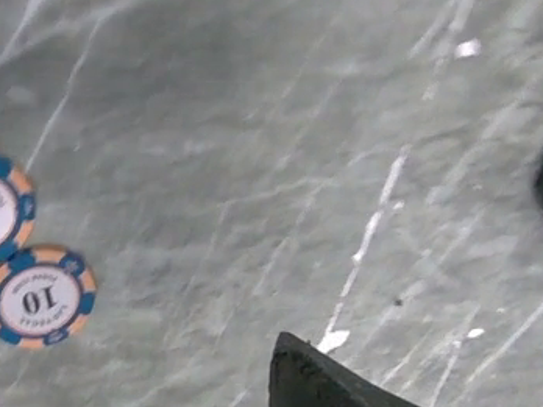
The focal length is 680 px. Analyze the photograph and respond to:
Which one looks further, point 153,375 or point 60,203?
point 153,375

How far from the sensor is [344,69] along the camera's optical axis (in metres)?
0.242

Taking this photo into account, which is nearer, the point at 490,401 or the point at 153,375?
the point at 153,375

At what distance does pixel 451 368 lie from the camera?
34.8 centimetres

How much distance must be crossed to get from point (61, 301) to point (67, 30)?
0.092 meters

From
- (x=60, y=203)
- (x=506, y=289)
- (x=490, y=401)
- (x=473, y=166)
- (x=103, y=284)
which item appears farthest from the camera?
(x=490, y=401)

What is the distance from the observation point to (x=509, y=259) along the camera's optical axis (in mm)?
328

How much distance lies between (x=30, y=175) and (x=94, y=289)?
0.049 metres

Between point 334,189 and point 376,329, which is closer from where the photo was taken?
point 334,189

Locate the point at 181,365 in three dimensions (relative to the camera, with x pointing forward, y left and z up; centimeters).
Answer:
(26.7, 3.6, -6.5)

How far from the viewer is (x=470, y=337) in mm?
342

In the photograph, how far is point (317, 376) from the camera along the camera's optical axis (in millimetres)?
115

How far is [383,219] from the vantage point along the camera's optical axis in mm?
282

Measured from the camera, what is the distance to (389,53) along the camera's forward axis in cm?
24.8

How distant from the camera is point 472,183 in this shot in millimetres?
295

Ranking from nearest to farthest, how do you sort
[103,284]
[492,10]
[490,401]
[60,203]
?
[60,203] → [103,284] → [492,10] → [490,401]

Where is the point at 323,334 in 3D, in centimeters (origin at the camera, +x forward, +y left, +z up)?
(29.6, -2.1, -5.6)

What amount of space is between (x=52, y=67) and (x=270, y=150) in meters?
0.083

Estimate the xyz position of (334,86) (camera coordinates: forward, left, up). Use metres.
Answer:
(0.243, -0.020, 0.039)

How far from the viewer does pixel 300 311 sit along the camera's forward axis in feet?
0.930

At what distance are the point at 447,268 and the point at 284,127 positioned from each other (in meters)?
0.114

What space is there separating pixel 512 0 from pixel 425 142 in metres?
0.054
